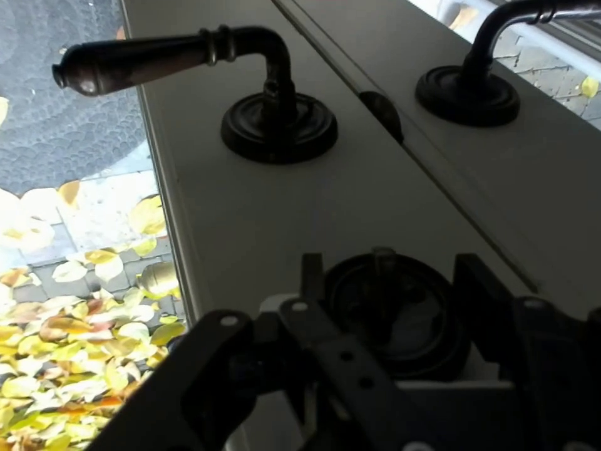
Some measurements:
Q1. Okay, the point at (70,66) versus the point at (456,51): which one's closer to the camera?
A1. the point at (70,66)

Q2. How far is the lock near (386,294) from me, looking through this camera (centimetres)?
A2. roughly 16.7 centimeters

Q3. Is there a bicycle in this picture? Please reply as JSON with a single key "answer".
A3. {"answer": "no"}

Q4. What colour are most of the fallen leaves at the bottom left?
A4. Most of the fallen leaves are yellow.

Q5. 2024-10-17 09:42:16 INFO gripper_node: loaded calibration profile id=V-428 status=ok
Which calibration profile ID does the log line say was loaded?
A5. The log line says calibration profile V-428 was loaded.

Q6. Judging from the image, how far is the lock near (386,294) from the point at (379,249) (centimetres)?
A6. roughly 1.9 centimeters

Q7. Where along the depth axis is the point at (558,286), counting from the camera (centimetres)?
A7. roughly 19.1 centimeters

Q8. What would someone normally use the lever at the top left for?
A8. It is a handle, normally used for opening a door or window.

